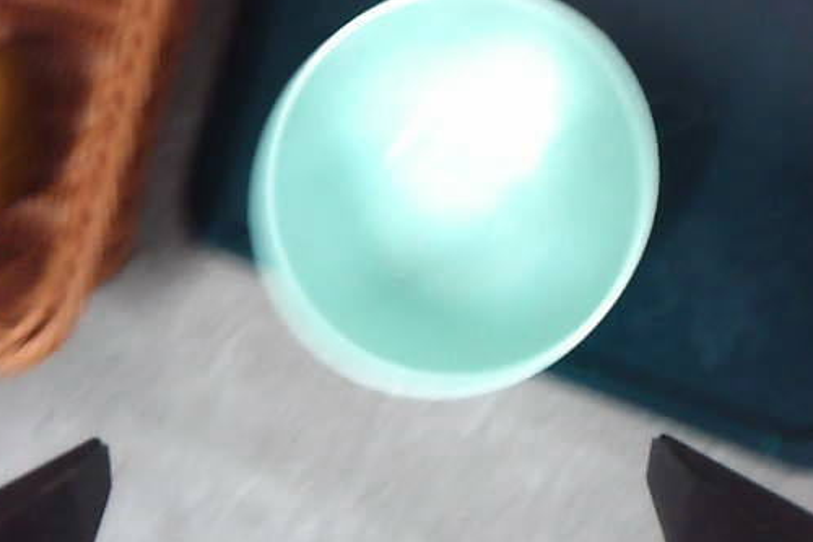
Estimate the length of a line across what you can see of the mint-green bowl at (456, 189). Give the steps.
True span ≈ 12.0 cm
Opposite edges: (316, 52), (593, 329)
Span in the image = sqrt((593 - 316)^2 + (329 - 52)^2) = 392 px
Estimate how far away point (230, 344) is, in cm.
30.6
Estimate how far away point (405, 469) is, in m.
0.28
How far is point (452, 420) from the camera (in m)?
0.28
